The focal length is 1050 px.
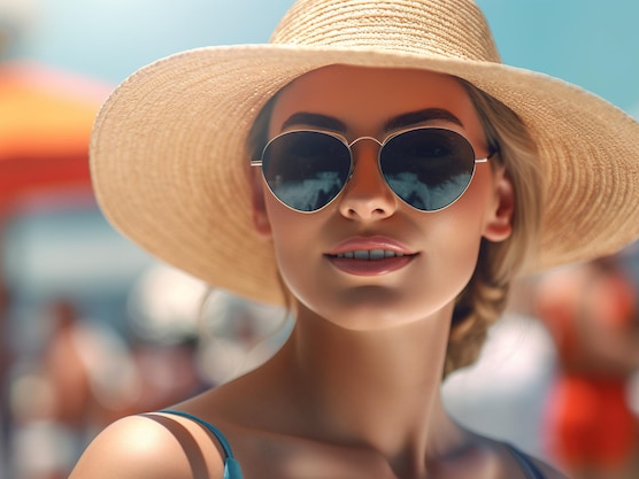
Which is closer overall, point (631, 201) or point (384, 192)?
point (384, 192)

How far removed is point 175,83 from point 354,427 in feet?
2.29

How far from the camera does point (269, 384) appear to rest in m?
1.89

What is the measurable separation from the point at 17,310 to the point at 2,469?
63.1 inches

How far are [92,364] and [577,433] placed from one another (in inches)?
111

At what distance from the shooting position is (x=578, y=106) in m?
1.80

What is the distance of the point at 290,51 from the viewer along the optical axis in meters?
1.62

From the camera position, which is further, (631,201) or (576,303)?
(576,303)

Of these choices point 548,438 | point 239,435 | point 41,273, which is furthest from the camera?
point 41,273

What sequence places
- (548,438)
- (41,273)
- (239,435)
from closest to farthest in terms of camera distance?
(239,435) → (548,438) → (41,273)

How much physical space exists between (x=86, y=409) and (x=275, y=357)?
4289 mm

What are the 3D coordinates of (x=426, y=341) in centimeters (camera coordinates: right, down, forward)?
(20, 19, 198)

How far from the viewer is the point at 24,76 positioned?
6512 mm

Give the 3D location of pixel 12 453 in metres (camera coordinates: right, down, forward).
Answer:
(-1.67, 1.16, 5.71)

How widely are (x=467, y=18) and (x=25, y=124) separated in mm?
4229

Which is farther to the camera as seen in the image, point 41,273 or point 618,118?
point 41,273

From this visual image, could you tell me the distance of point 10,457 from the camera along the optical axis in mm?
5668

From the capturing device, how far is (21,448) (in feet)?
19.2

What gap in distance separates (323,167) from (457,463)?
702 mm

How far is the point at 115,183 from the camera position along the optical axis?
7.21 ft

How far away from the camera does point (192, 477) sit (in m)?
1.56

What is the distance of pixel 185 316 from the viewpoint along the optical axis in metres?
5.85

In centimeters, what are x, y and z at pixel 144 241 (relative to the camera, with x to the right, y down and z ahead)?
(-40, 1, 238)
